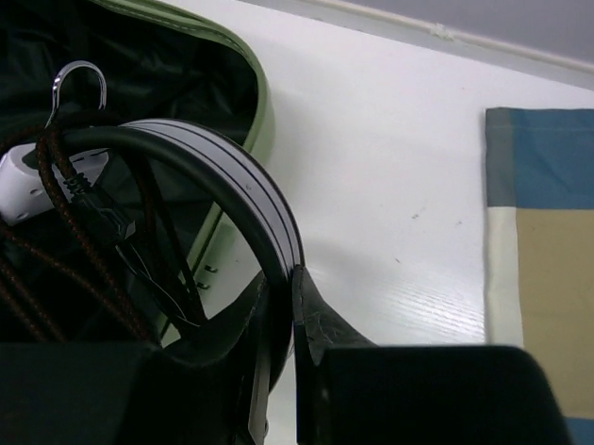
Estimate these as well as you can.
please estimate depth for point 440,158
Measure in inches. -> It's about 15.7in away.
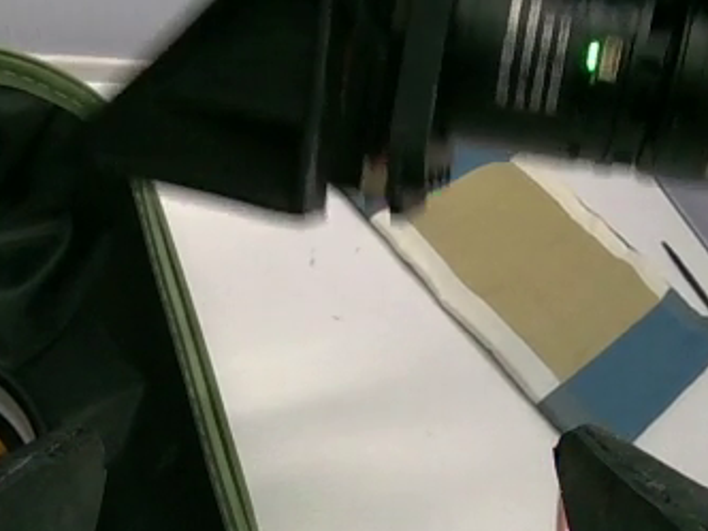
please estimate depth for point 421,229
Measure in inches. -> It's about 27.0in away.
